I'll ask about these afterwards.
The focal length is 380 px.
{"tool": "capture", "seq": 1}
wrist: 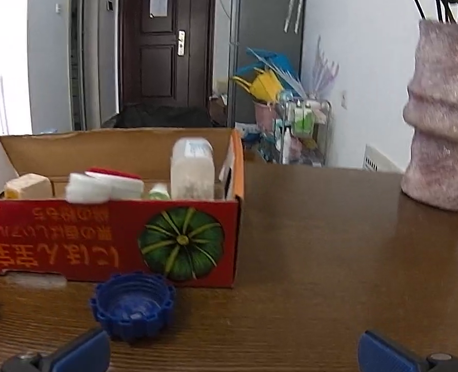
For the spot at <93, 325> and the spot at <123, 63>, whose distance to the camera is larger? The spot at <123, 63>.
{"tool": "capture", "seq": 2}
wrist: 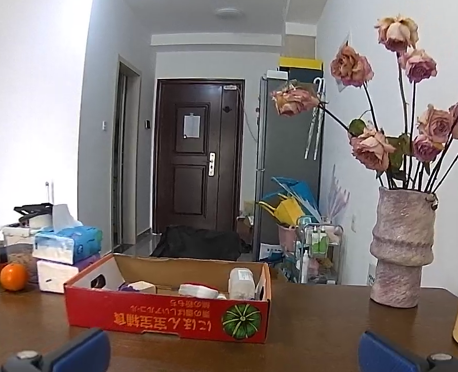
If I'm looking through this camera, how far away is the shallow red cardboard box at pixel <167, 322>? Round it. 54 cm.
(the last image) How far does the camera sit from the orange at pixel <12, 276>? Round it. 67 cm.
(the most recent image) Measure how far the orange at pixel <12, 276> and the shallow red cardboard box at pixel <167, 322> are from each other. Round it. 38 cm.
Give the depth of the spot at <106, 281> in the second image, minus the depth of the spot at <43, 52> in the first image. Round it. -193 cm.
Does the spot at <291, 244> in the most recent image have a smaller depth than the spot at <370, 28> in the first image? No.
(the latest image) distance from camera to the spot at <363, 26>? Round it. 195 cm.
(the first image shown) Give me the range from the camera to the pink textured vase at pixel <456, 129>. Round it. 39 cm.
